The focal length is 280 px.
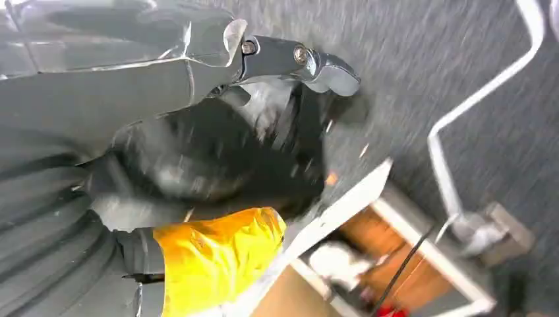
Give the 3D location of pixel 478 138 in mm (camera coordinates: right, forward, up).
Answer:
(426, 612, 47)

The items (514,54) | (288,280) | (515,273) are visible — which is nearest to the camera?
(514,54)

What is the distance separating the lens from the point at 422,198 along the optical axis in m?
0.720

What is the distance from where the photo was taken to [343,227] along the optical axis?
2.723 feet

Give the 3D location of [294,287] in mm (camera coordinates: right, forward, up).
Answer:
(38, 957, -434)

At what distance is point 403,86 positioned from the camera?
0.649 m

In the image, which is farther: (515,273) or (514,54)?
(515,273)

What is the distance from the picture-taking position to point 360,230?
2.655 ft

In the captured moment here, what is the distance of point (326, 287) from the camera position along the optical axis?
33.47 inches

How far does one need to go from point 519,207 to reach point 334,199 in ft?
1.442

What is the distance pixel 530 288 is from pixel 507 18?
621 millimetres

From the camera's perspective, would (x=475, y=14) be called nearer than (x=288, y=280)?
Yes

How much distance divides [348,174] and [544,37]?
1.600 feet

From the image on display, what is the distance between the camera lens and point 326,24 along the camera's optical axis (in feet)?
2.248

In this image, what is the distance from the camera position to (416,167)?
69.9cm

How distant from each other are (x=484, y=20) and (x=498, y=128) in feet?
0.714

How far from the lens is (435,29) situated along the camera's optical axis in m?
0.581

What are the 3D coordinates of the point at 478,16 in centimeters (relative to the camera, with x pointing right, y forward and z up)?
(37.7, 54.0, 27.7)

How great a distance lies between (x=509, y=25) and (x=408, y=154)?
12.51 inches

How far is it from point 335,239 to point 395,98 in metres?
0.438

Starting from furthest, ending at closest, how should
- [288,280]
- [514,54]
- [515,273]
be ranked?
[288,280], [515,273], [514,54]

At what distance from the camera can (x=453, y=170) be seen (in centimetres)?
66.0
